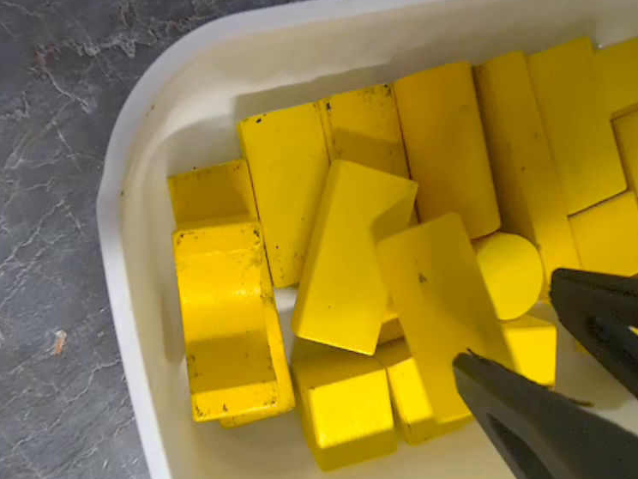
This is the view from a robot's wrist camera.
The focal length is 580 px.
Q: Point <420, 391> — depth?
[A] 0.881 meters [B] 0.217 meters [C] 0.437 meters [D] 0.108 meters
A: B
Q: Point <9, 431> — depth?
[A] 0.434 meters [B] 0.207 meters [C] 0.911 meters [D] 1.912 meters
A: B
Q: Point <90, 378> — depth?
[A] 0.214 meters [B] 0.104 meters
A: A
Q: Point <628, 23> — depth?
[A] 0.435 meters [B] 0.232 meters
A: B
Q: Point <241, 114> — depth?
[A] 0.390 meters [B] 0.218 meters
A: B
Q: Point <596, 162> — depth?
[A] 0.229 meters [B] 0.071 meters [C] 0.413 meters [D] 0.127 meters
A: A
